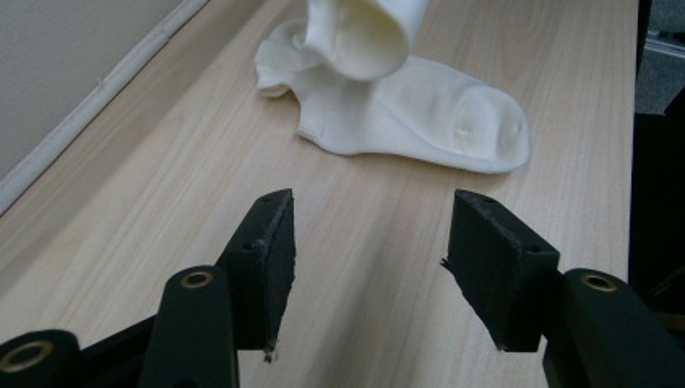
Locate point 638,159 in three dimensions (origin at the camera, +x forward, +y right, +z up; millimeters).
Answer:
(297, 252, 29)

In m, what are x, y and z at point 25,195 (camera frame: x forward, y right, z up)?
(0.178, -0.161, -0.001)

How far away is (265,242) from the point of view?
0.238 ft

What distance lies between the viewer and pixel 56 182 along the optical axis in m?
0.181

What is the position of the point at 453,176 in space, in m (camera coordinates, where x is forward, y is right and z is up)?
(0.181, 0.057, 0.009)

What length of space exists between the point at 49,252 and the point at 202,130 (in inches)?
3.62

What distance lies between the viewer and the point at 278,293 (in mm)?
78

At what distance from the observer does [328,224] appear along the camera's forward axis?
16.9cm

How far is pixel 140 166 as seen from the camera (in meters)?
0.185

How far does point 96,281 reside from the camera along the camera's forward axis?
0.519 feet

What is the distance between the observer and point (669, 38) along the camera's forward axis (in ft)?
3.405

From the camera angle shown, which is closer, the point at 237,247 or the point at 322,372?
the point at 237,247

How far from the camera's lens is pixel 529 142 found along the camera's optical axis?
0.189 m

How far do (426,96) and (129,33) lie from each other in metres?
0.176

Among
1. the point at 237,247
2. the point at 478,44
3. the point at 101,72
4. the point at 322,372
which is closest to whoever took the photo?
the point at 237,247

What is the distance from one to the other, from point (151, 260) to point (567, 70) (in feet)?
0.834

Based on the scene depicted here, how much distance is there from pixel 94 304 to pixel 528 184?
212 millimetres

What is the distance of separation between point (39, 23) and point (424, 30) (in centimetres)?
20.7

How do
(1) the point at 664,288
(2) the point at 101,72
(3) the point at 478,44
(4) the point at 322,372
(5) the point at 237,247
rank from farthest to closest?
(1) the point at 664,288, (3) the point at 478,44, (2) the point at 101,72, (4) the point at 322,372, (5) the point at 237,247

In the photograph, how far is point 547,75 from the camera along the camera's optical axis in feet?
0.693

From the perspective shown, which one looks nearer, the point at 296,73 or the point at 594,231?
the point at 594,231

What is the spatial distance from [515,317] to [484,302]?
10 mm
